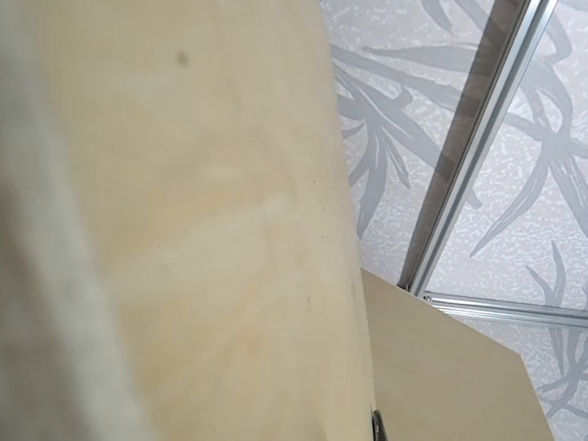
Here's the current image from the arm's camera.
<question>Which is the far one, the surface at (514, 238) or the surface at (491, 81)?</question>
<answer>surface at (514, 238)</answer>
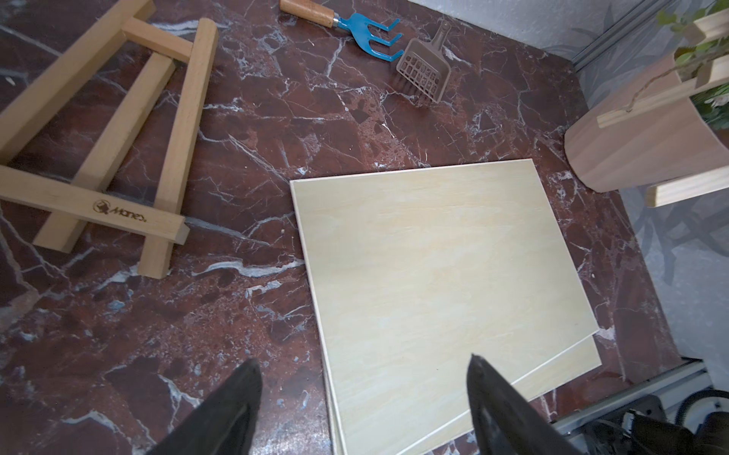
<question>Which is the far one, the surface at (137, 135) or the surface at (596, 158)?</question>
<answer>surface at (596, 158)</answer>
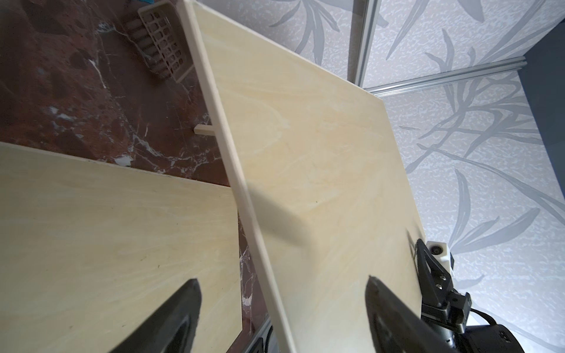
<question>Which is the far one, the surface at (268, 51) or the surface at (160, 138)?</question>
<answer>surface at (160, 138)</answer>
